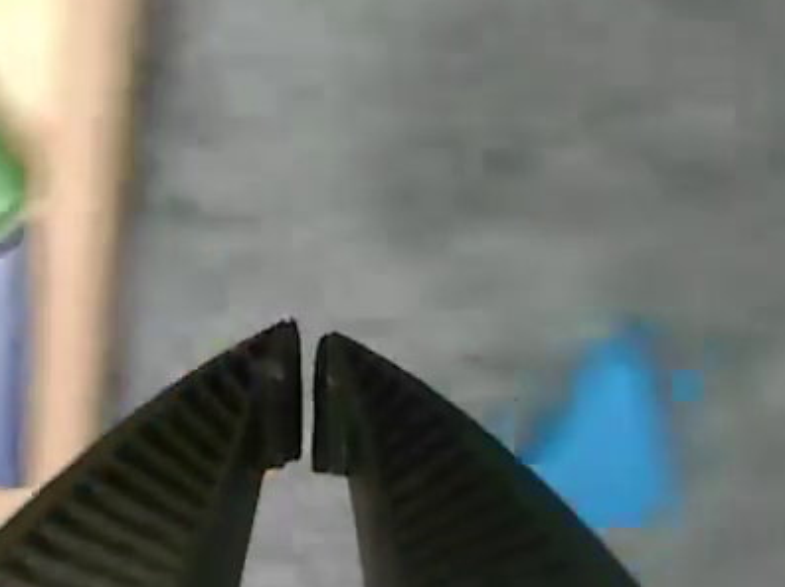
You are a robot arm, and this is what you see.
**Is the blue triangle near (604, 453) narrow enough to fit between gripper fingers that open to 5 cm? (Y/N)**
Y

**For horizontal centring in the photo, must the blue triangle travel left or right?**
left

